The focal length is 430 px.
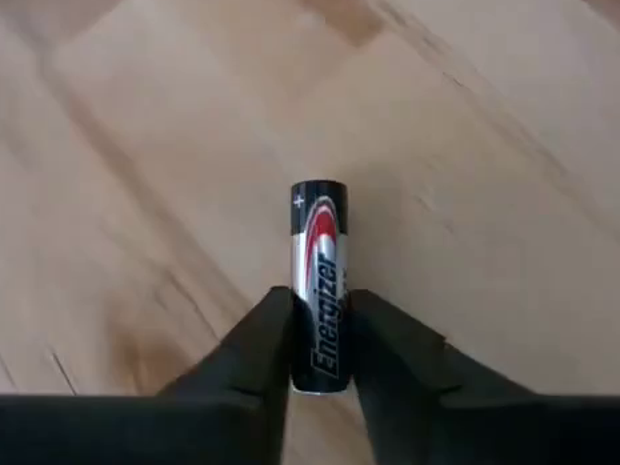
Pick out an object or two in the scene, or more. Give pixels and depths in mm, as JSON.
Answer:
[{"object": "bench", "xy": [98, 191], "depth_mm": 115}, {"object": "dark battery", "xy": [319, 276], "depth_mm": 94}]

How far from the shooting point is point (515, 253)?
0.368ft

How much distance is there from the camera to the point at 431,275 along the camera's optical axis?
112 mm

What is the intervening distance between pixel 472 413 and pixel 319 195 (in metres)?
0.059

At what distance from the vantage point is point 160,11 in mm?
122

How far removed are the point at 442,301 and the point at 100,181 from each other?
96 millimetres

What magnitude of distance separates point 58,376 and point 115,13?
103 millimetres

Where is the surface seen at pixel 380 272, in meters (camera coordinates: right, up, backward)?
(0.018, -0.010, -0.112)

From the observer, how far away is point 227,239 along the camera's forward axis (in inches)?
4.48

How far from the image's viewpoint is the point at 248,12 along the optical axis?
12.1cm

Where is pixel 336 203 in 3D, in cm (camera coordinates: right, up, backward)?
(0.6, 0.7, -10.0)

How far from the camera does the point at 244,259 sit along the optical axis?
11.3 centimetres

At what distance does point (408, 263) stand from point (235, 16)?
8.4 centimetres

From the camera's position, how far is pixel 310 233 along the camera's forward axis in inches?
3.83

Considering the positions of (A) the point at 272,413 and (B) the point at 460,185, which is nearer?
(A) the point at 272,413

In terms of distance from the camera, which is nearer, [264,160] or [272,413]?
[272,413]

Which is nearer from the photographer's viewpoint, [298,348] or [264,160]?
[298,348]

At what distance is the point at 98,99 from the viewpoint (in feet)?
0.389
